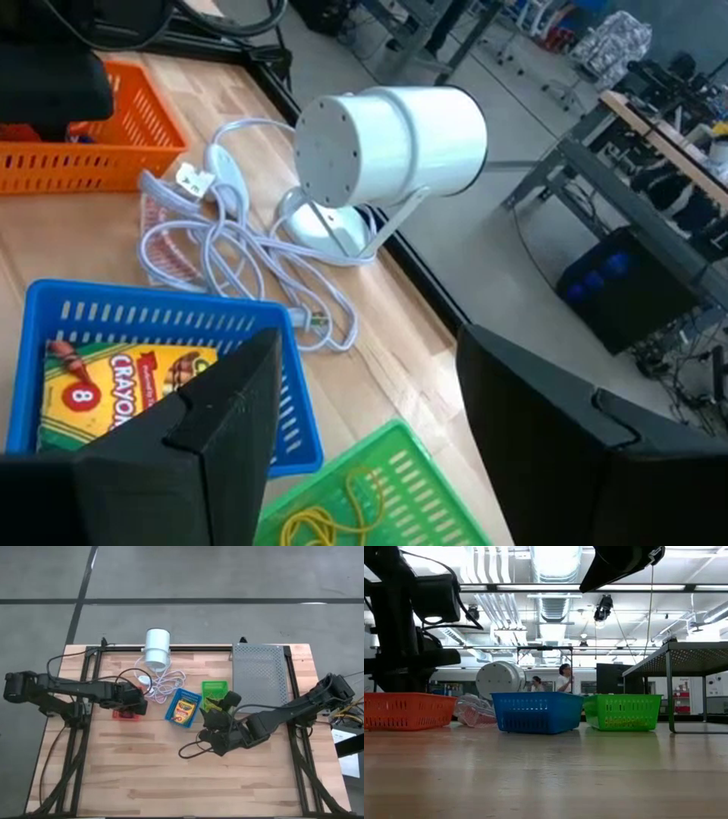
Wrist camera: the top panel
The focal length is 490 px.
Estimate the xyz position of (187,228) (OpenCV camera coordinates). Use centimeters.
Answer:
(-13.2, -3.3, 36.3)

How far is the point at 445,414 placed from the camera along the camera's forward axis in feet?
1.434

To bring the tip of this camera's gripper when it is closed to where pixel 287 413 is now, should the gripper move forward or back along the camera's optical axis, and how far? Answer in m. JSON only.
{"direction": "forward", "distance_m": 0.187}

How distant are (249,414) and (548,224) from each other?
3.409 m

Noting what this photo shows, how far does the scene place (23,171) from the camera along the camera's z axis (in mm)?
320

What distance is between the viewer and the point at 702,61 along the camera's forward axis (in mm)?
3746

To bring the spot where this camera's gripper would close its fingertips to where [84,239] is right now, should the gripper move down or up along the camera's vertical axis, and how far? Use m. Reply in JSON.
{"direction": "up", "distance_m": 0.042}

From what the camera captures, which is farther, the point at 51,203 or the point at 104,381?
the point at 51,203

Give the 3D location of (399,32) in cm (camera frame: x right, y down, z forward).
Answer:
(21.8, -149.5, 307.9)

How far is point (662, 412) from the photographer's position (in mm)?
2484

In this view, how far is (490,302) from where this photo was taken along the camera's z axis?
228.6 centimetres

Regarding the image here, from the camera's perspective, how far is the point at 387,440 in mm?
322

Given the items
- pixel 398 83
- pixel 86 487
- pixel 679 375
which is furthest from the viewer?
pixel 398 83

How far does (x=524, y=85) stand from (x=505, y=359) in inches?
210.93

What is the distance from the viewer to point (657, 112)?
264.9 cm

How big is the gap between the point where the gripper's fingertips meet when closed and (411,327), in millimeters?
382

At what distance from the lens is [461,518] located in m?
0.309

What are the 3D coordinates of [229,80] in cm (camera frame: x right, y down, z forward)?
(-16.5, -23.6, 59.7)

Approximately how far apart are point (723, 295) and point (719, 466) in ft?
8.836

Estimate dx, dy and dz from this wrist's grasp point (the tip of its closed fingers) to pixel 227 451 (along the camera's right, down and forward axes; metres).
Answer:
(-0.023, 0.006, -0.043)

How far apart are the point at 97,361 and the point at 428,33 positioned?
121.83 inches

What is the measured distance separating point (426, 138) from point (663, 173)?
272.9 centimetres

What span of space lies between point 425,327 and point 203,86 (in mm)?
368

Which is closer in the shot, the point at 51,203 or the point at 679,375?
the point at 51,203

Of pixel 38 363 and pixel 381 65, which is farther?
pixel 381 65

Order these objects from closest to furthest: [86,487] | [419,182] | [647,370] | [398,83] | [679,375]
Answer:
[86,487], [419,182], [647,370], [679,375], [398,83]

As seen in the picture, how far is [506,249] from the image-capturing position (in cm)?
271.1
